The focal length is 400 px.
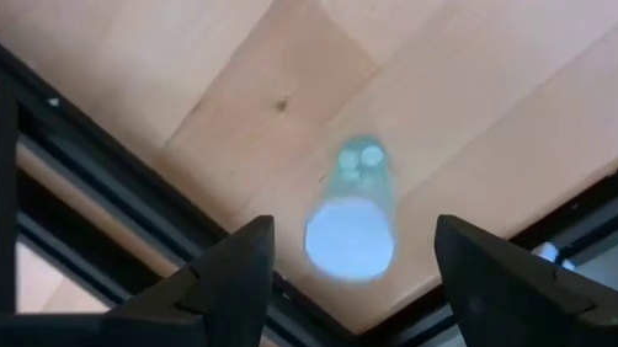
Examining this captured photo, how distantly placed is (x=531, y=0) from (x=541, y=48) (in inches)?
0.68

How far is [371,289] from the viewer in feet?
0.674

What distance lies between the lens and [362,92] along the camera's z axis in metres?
0.161

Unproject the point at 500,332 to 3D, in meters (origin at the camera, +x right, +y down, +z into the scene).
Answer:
(0.034, 0.028, 0.070)

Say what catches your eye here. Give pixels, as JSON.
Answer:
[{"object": "pale greenish bottle", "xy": [358, 172]}]

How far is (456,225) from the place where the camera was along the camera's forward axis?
0.096m

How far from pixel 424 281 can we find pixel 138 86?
0.163m

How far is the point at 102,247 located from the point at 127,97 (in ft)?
0.307

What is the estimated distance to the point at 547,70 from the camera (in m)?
0.144

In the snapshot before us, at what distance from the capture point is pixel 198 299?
62 mm

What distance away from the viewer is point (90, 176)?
0.197 metres

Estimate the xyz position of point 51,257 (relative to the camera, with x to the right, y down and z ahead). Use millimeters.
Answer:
(-143, 47, 221)

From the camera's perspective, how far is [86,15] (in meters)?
0.168

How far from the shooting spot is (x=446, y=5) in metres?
0.141

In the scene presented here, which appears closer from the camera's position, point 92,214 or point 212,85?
point 212,85

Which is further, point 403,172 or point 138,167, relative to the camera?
point 138,167

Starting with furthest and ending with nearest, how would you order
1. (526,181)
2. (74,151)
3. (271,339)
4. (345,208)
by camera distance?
(271,339), (74,151), (526,181), (345,208)

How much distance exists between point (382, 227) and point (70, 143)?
0.507 ft
